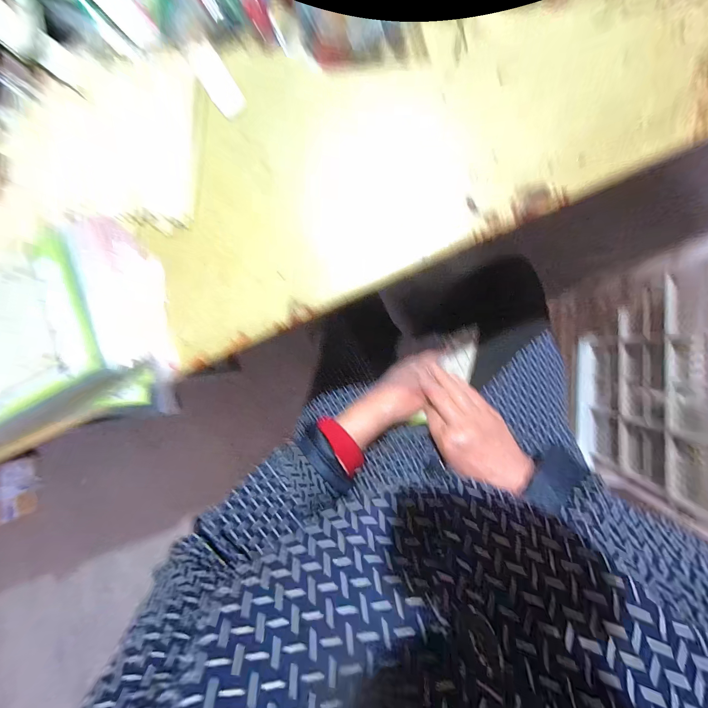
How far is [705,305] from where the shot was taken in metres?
0.366

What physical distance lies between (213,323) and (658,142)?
0.394 meters

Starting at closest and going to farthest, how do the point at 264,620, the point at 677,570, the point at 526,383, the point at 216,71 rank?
1. the point at 264,620
2. the point at 677,570
3. the point at 216,71
4. the point at 526,383

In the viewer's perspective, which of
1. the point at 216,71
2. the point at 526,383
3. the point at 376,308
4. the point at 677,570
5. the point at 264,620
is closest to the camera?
the point at 264,620

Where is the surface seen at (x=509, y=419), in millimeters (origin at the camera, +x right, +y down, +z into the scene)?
(203, 85, 391)

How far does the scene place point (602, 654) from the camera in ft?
0.454

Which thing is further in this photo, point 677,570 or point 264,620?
point 677,570

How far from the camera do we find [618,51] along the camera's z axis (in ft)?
0.754

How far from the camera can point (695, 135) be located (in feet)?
0.729

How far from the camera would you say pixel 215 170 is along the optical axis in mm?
297

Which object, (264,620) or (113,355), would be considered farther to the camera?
(113,355)

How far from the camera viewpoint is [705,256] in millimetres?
364

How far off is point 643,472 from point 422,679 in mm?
531

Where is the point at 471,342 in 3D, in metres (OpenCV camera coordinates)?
(0.175, -0.017, 0.447)

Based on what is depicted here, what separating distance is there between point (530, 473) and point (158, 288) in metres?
0.405

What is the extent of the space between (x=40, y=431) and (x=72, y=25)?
422mm

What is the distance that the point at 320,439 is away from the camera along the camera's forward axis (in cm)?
32.9

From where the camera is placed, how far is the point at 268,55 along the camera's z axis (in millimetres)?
287

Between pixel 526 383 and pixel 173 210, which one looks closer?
pixel 173 210

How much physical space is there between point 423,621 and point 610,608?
89 mm

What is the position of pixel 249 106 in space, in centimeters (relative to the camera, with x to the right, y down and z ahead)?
(-10.3, -24.3, 29.3)

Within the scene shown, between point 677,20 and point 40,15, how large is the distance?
565 mm

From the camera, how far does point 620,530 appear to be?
246mm
